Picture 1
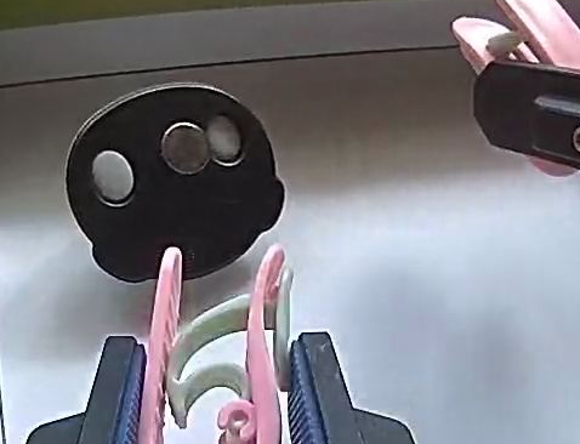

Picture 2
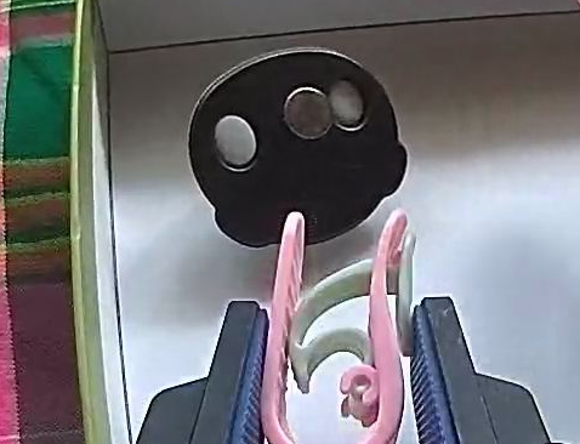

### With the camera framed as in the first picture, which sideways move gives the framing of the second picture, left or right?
left

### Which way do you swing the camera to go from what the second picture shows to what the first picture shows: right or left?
right

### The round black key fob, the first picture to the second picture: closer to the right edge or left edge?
right edge

